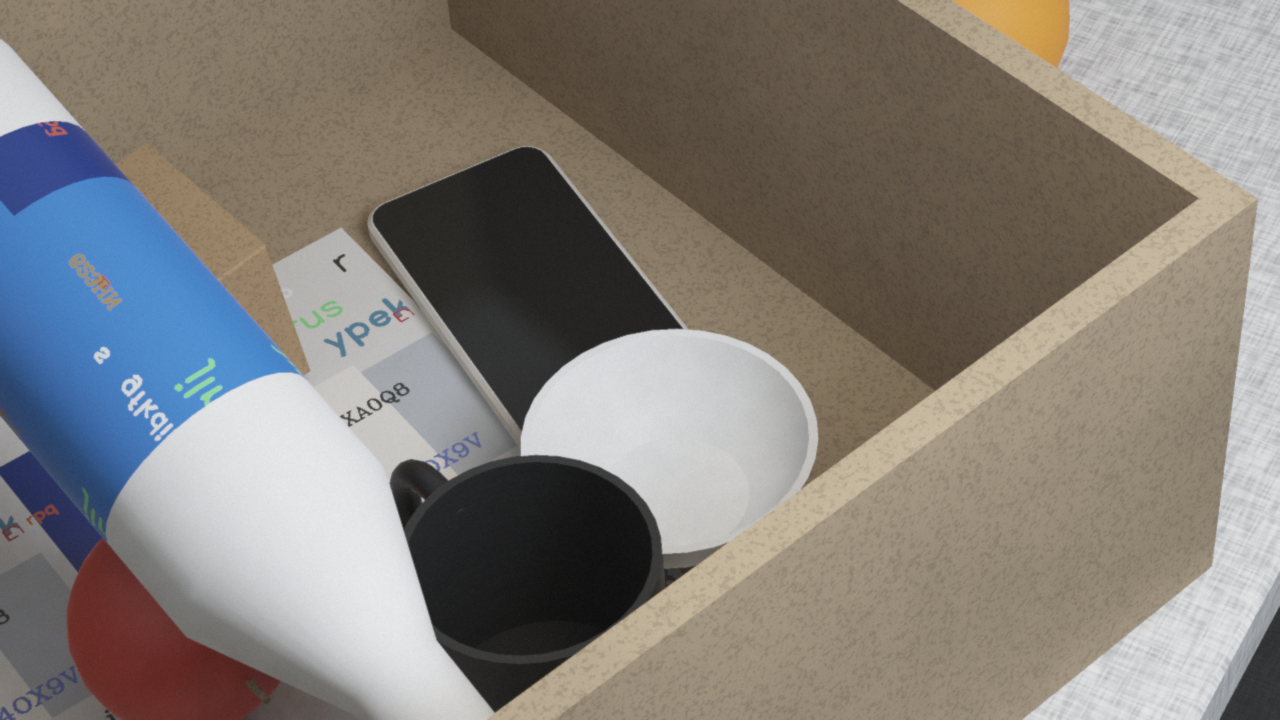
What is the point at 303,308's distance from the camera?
43.44 inches

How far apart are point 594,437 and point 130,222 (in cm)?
20.1

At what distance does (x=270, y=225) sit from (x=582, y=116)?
0.126m

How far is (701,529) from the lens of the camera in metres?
1.011

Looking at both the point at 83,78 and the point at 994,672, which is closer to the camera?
the point at 994,672

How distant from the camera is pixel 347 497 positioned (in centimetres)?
86.7

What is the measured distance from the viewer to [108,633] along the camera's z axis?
3.050ft

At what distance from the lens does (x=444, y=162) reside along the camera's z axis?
3.779ft

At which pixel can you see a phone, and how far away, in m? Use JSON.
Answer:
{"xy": [515, 274], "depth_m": 1.097}

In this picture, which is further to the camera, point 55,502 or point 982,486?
point 55,502

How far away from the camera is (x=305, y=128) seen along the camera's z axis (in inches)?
46.04

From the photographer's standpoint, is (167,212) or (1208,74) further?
(1208,74)

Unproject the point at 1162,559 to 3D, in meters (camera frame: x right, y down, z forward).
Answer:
(0.168, 0.064, 0.971)

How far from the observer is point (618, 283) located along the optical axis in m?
1.091

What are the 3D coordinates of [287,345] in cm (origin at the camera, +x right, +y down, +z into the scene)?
(-12.3, -0.5, 106.1)

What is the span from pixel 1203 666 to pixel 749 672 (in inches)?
8.44

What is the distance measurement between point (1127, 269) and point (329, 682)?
0.839 feet

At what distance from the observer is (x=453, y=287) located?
1095 millimetres
